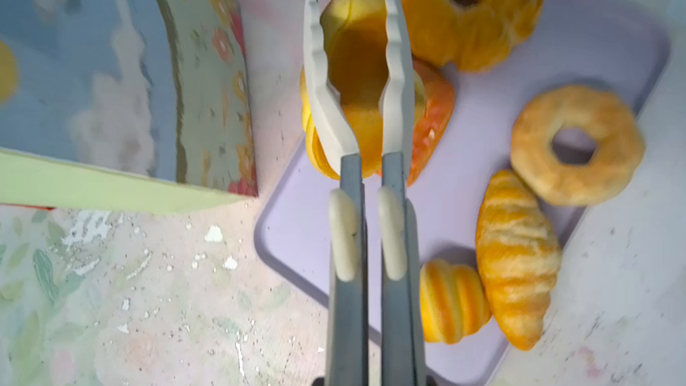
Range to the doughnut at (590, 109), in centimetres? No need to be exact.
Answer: Approximately 30 cm
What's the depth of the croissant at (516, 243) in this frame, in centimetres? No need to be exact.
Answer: Approximately 27 cm
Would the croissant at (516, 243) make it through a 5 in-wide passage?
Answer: Yep
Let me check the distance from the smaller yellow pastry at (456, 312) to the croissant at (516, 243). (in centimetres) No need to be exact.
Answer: Approximately 7 cm
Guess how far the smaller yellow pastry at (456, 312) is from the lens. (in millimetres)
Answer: Approximately 284 mm
